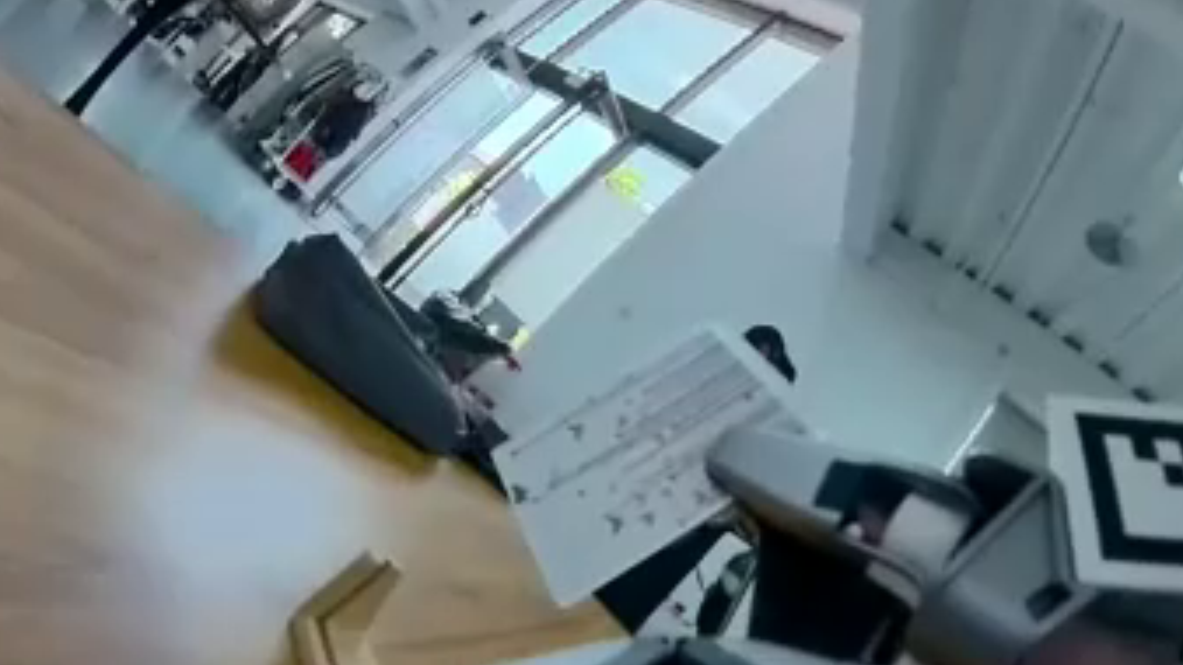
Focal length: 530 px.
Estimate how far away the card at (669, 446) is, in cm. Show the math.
True size ≈ 14.3 cm
Edges: (522, 535), (783, 378)
Apparent size = sqrt((783 - 522)^2 + (535 - 378)^2) = 305 px
Distance from the camera = focal length * true size / apparent size = 530 * 14.3 / 305 = 24.8 cm
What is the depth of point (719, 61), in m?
4.03
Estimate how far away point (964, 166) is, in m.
2.18
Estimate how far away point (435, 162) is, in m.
3.96
